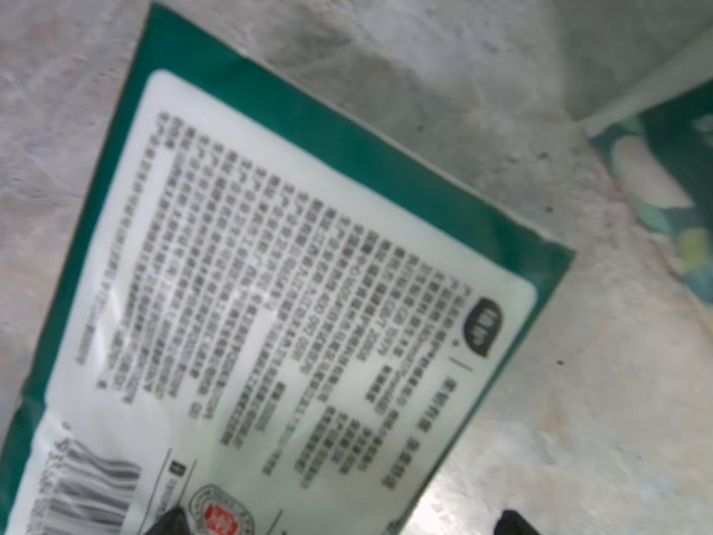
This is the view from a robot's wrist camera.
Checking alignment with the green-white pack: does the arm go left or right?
left

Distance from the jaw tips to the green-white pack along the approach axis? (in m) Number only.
0.011

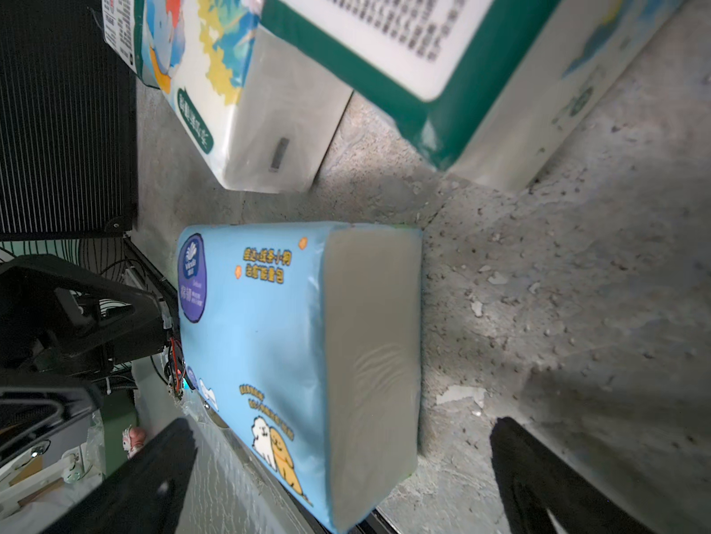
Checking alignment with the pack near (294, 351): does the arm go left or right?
left

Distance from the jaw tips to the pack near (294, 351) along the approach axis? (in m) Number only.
0.017

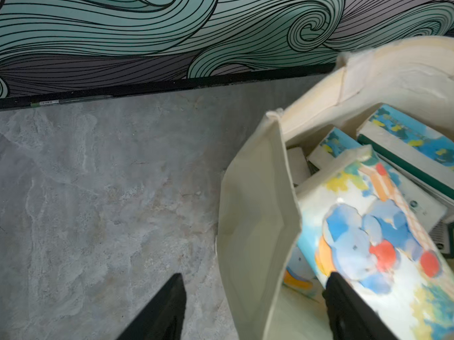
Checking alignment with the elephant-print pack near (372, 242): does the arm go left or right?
right

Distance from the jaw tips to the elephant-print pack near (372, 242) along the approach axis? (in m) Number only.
0.062

